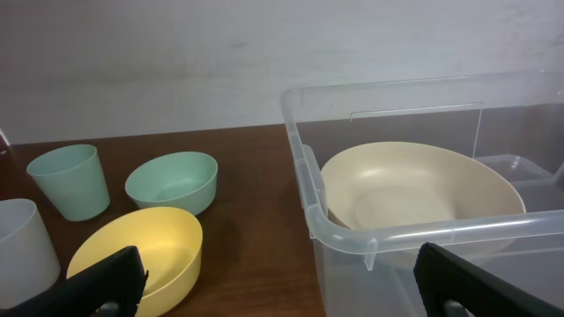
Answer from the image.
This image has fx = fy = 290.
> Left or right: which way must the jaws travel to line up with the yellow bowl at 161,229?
Left.
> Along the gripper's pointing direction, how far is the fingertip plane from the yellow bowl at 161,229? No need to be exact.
18 cm.
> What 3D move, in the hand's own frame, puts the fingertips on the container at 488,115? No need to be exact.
Right: 30 cm; down: 5 cm; forward: 33 cm.
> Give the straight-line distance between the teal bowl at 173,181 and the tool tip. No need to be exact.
37 cm.
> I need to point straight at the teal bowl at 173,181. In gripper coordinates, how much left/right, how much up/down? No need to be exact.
Left: 16 cm; down: 14 cm.
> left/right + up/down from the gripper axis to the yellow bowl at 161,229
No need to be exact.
Left: 13 cm; down: 14 cm.
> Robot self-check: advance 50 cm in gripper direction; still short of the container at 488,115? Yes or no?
No.
